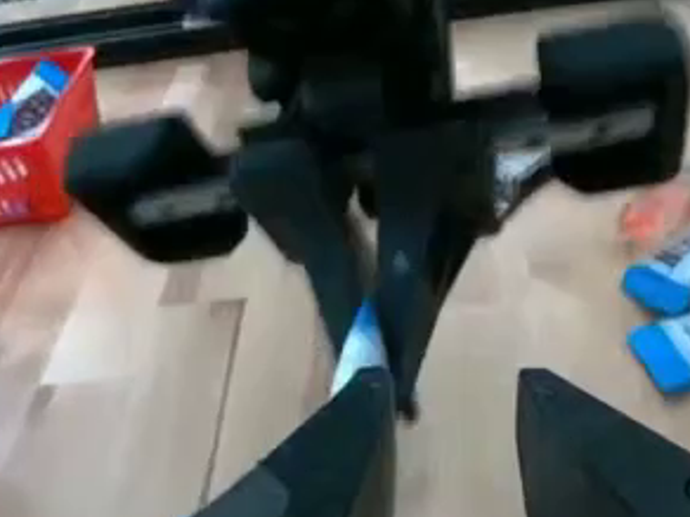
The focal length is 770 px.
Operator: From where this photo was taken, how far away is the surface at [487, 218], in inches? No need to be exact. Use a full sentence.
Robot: The surface at [487, 218] appears at a camera distance of 9 in.
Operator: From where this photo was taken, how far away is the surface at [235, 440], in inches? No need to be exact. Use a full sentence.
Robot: The surface at [235, 440] appears at a camera distance of 12 in.
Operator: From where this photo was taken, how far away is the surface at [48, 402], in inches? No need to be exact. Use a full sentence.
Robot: The surface at [48, 402] appears at a camera distance of 13 in.
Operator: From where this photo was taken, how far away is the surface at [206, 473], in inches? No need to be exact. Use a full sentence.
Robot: The surface at [206, 473] appears at a camera distance of 11 in.
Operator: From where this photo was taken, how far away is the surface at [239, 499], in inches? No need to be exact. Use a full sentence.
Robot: The surface at [239, 499] appears at a camera distance of 3 in.
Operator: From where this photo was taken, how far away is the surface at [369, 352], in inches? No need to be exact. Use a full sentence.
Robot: The surface at [369, 352] appears at a camera distance of 8 in.
